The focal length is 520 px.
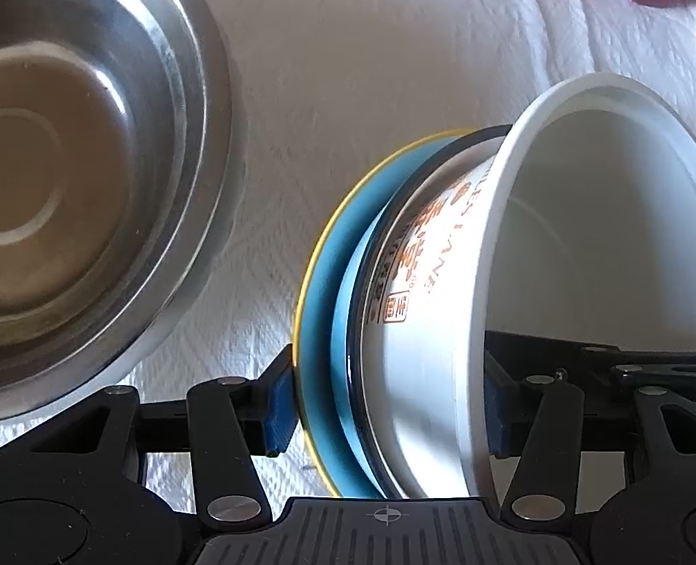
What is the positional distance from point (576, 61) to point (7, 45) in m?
0.319

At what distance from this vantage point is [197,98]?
0.143 metres

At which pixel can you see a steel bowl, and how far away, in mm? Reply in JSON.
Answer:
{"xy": [17, 164], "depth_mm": 167}

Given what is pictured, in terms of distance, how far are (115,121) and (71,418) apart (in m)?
0.136

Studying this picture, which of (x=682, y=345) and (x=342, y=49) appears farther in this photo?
(x=342, y=49)

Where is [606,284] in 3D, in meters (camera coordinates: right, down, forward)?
(0.097, 0.002, 0.178)

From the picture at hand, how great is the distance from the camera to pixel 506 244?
17.3 centimetres

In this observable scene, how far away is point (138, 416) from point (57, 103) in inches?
5.87

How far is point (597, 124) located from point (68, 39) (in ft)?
0.643

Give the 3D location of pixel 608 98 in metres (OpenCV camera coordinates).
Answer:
(0.075, -0.052, 0.129)

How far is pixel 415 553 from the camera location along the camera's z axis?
56mm

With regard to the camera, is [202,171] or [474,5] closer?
[202,171]

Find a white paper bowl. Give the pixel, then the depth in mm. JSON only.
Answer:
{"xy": [612, 228], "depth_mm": 168}

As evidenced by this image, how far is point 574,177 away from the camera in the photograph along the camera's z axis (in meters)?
0.160

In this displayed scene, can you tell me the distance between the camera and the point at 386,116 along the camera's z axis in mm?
233

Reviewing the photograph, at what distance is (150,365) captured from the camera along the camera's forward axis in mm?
178

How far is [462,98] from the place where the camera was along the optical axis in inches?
9.85

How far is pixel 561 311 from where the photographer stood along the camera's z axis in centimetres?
18.5
